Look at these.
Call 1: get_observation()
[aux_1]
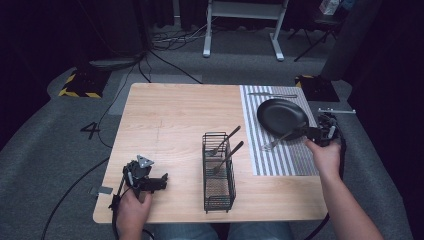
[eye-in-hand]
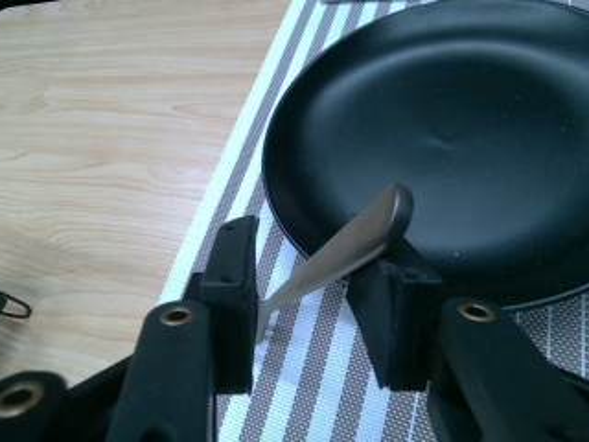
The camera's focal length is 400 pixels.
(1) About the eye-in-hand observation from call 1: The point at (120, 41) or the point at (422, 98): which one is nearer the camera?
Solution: It looks like the point at (422, 98) is nearer.
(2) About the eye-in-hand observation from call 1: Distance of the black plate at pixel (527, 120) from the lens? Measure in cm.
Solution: Maybe 23.3 cm.
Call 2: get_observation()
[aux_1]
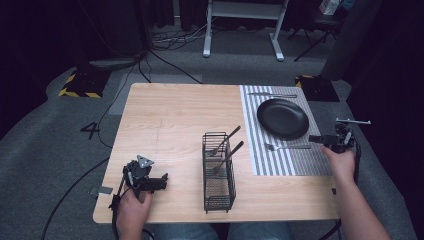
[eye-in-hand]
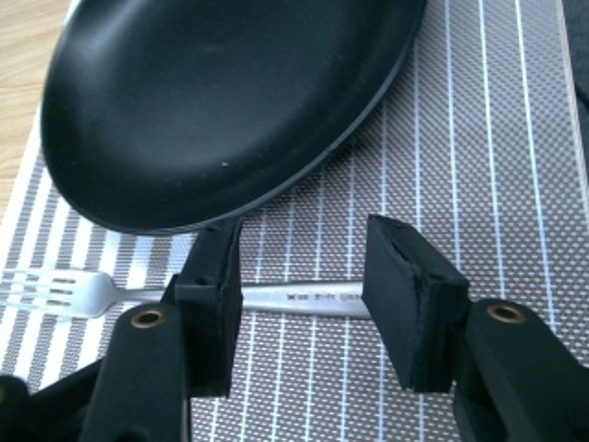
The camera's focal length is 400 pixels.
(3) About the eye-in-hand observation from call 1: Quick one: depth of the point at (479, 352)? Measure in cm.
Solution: Roughly 6.1 cm from the viewpoint.
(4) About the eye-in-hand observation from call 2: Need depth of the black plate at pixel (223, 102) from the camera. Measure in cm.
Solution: The black plate at pixel (223, 102) sits about 19.4 cm away.
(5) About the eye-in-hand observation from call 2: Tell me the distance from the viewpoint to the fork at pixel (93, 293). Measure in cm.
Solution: The camera is 19.1 cm from the fork at pixel (93, 293).
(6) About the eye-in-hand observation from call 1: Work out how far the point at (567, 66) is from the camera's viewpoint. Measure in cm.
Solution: Maybe 23.7 cm.
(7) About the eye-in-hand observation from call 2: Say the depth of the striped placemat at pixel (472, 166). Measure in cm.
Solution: Looks like 14.9 cm.
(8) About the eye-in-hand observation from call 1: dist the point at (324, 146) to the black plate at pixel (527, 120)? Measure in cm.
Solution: 11.6 cm or so.
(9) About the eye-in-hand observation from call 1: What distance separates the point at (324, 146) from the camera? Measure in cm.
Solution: The depth is 26.2 cm.
